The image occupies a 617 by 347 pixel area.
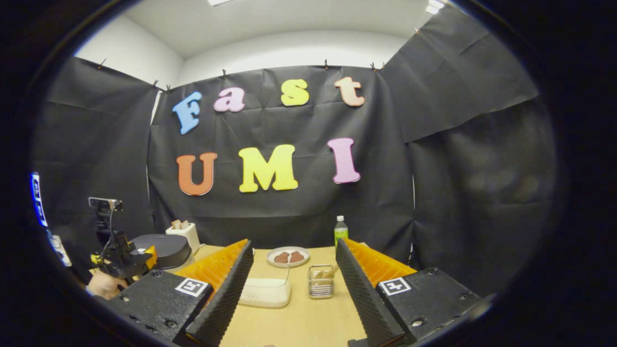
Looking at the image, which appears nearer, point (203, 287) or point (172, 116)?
point (203, 287)

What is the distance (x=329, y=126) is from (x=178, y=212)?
3.907ft

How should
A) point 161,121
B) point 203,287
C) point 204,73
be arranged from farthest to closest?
point 204,73 > point 161,121 > point 203,287

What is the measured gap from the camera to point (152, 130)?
2.845 ft

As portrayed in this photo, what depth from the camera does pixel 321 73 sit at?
3.832 feet

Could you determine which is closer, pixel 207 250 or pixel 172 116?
pixel 207 250

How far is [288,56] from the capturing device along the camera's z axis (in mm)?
1271

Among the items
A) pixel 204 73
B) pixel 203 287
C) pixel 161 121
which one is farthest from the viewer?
pixel 204 73

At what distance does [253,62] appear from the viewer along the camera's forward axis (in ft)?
4.214

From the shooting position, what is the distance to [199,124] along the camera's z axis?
39.58 inches

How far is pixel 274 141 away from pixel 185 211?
79.7 cm

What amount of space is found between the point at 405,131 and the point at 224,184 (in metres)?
1.231

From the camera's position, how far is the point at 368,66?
1248 mm

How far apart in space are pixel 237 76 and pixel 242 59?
1.697 ft

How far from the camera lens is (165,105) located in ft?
3.037

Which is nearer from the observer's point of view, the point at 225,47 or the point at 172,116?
the point at 172,116

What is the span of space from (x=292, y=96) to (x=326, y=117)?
0.961 ft

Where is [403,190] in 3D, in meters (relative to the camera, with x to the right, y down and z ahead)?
(0.604, 0.123, 0.991)

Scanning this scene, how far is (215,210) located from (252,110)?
0.777m

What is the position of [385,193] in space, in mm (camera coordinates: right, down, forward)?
(476, 139, 1003)

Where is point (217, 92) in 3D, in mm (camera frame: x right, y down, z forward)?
(-661, -687, 1041)

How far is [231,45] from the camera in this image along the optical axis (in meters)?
1.348

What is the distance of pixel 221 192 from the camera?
0.972m
